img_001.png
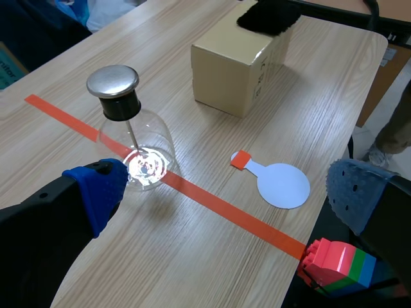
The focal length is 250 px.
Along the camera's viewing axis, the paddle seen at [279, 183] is 34.6cm out.
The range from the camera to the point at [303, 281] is 31.1cm.
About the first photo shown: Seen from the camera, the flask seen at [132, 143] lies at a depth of 29.1cm.
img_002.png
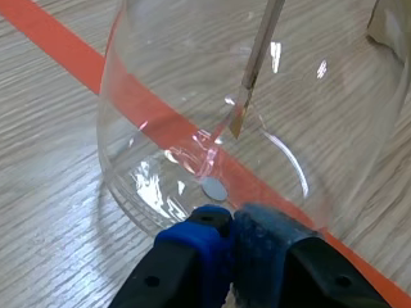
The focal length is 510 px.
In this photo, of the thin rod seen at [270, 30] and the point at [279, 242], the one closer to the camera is the point at [279, 242].
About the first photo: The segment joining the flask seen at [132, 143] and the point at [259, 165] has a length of 17.8cm.
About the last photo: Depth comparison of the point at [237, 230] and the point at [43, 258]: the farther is the point at [43, 258].
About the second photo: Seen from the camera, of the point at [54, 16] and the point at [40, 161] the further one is the point at [54, 16].
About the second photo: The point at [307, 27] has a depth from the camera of 13.2cm.
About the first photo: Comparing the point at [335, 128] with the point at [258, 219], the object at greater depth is the point at [335, 128].
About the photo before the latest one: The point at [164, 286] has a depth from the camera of 27.8cm.
